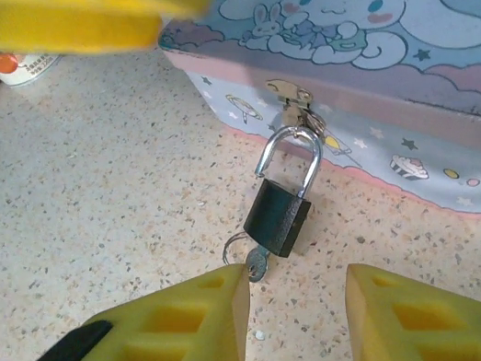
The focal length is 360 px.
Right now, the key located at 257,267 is 0.09 m from the gripper tips.
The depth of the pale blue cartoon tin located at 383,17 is 0.14 m.
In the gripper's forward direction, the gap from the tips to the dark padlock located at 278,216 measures 0.07 m.
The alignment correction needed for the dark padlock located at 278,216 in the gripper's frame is 0.01 m left and 0.03 m down.
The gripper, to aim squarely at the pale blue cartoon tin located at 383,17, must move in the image up.
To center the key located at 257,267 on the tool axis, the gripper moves 0.02 m left and 0.06 m down.
